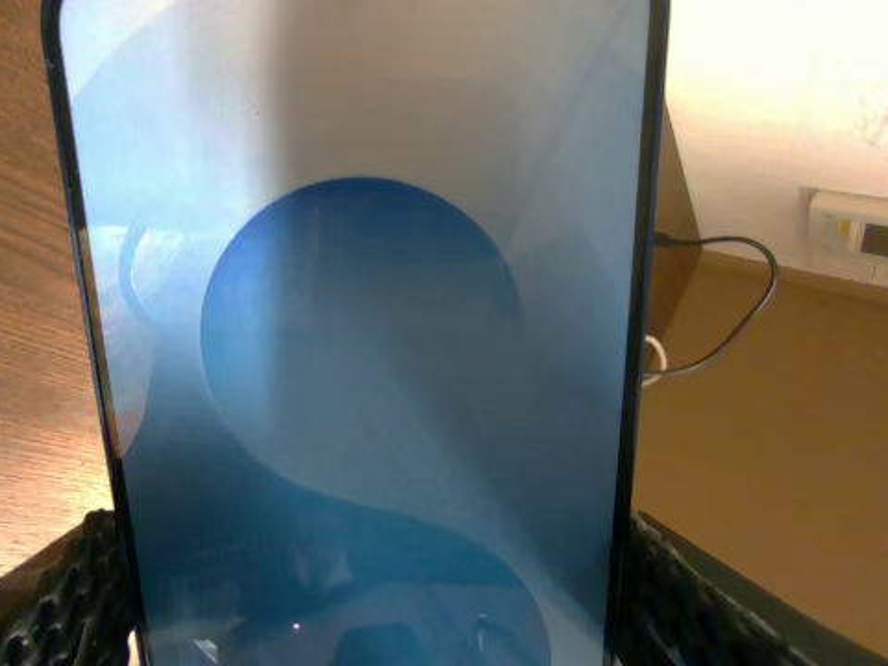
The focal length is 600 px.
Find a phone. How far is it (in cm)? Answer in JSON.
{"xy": [359, 167], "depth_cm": 7.8}
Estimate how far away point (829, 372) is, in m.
0.770
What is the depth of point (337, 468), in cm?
8.7
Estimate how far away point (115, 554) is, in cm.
8.6
